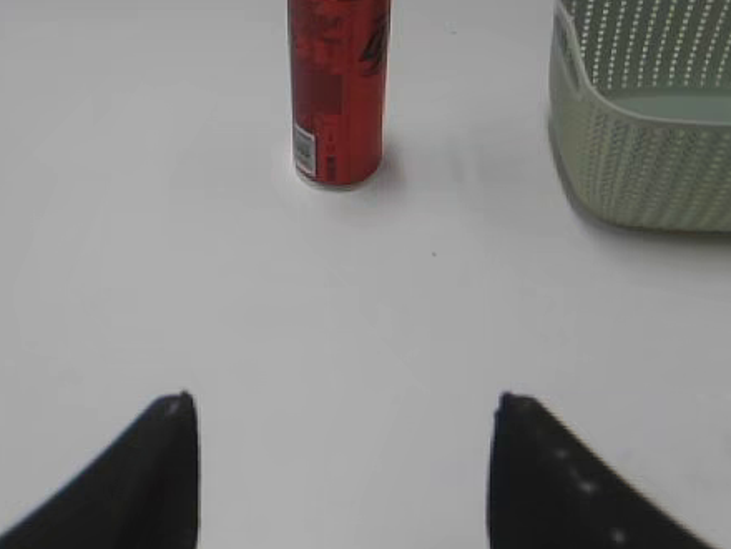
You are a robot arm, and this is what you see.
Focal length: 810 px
What distance is the can from the camera at in mm? Roughly is fine. Format: JSON
=> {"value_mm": 423}
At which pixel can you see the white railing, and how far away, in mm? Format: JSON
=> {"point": null, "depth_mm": null}
